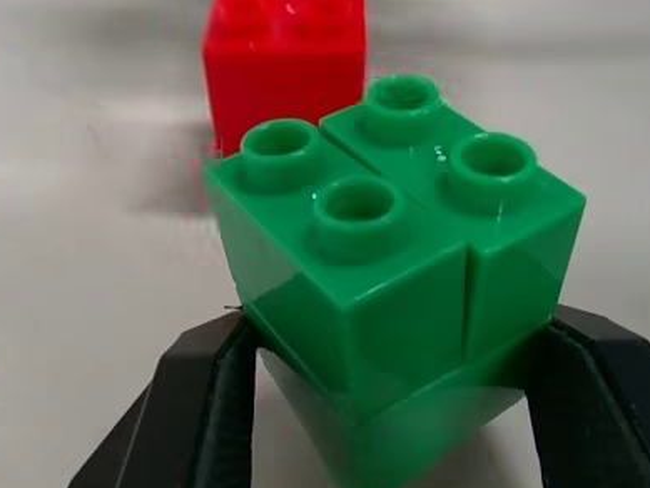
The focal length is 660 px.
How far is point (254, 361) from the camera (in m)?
0.09
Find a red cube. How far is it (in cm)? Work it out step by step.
Position in the image: (284, 32)
Edge pixels: (203, 55), (365, 55)
Apparent size = 365 - 203 = 162 px
Real size: about 3.1 cm
Distance = focal length * real size / apparent size = 660 * 3.1 / 162 = 12.6 cm
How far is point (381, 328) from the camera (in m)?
0.07
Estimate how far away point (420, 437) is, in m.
0.09
